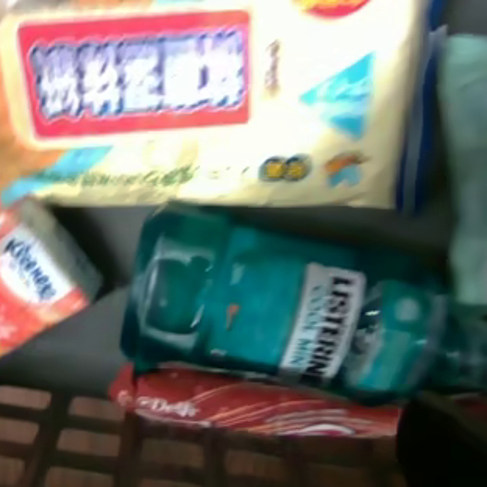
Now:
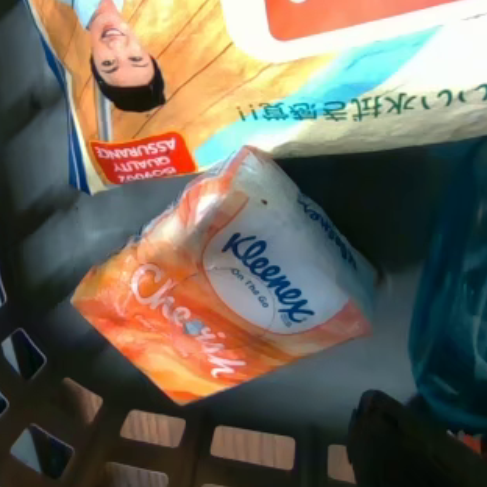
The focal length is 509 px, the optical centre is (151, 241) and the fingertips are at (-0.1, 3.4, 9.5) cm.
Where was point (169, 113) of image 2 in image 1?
out of view
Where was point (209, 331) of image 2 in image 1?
out of view
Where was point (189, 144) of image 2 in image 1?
out of view
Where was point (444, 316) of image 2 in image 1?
[133, 300]
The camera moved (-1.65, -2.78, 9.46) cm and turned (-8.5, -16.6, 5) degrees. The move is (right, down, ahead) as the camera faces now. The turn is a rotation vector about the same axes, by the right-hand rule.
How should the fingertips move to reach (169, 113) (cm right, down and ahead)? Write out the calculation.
Match in image 1: out of view, so can't triangulate
Depth ≈ 12.4 cm
Right of the camera = (x - centre x) · depth / focal length = (169 - 151) · 12.4 / 509 = 0.4 cm
Down from the camera = (y - centre y) · depth / focal length = (113 - 241) · 12.4 / 509 = -3.1 cm
Offset = (right, down, depth) - fingertips = (0.4, -3.1, 12.4) - (-0.1, 3.4, 9.5) = (0.5, -6.5, 2.9) cm
Is that point where the fingertips would close? no
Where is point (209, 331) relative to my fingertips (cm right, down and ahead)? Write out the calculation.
Match in image 1: out of view, so can't triangulate
Depth ≈ 14.0 cm
Right of the camera = (x - centre x) · depth / focal length = (209 - 151) · 14.0 / 509 = 1.6 cm
Down from the camera = (y - centre y) · depth / focal length = (331 - 241) · 14.0 / 509 = 2.5 cm
Offset = (right, down, depth) - fingertips = (1.6, 2.5, 14.0) - (-0.1, 3.4, 9.5) = (1.7, -0.9, 4.5) cm
Is that point where the fingertips would close? no
